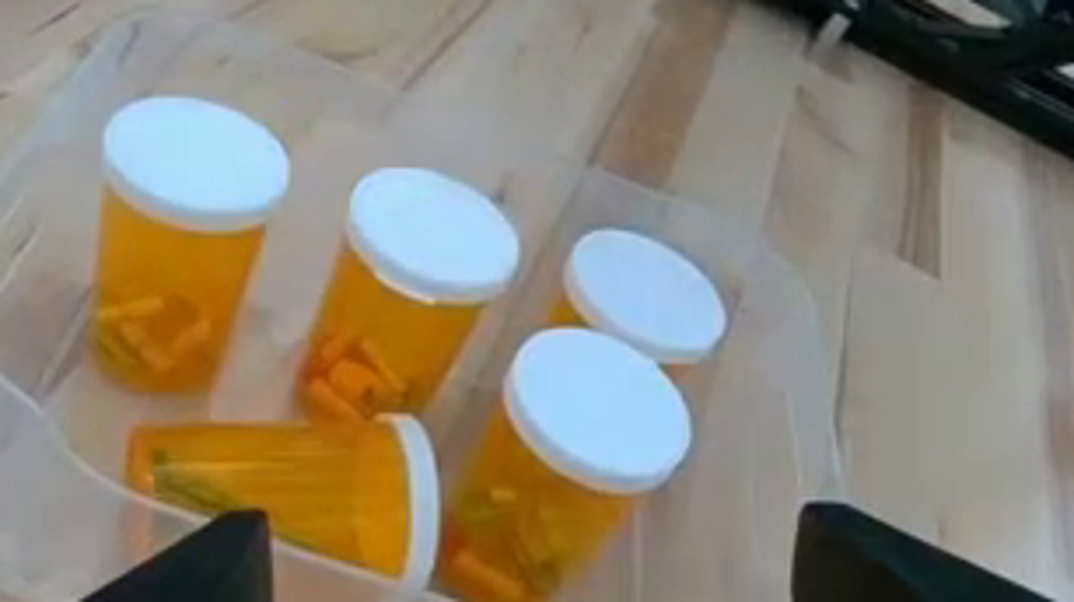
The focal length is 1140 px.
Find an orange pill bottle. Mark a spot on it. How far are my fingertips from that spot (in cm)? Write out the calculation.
Where the fingertips would meet: at (547, 558), depth ≈ 11.0 cm
Orange pill bottle: at (190, 155), depth ≈ 27.3 cm
Forward = object depth - fingertip depth = 27.3 - 11.0 = 16.3 cm
Right of the fingertips ≈ -7.1 cm
Down from the fingertips ≈ -6.8 cm
Total distance = √(forward² + right² + down²) = √(16.3² + (-7.1)² + (-6.8)²) = 19.0 cm
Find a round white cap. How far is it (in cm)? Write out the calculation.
Location: (428, 229)
Opposite edges: (350, 196), (510, 276)
Span in pixels = √((510 - 350)² + (276 - 196)²) = 179 px
True span ≈ 4.4 cm
Depth = focal length · true span / span in pixels = 1140 · 4.4 / 179 = 28.0 cm
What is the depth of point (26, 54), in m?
0.39
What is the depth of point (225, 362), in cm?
32.3
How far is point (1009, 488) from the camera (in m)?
0.42
